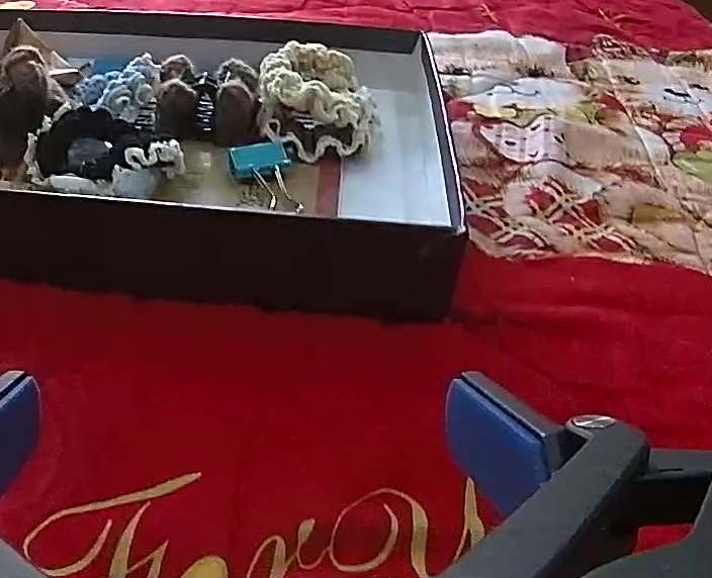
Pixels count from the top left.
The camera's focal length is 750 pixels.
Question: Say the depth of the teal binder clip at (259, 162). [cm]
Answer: 33.9cm

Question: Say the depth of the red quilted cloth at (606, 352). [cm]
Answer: 27.7cm

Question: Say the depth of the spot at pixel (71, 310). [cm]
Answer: 26.7cm

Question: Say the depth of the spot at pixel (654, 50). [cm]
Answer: 55.5cm

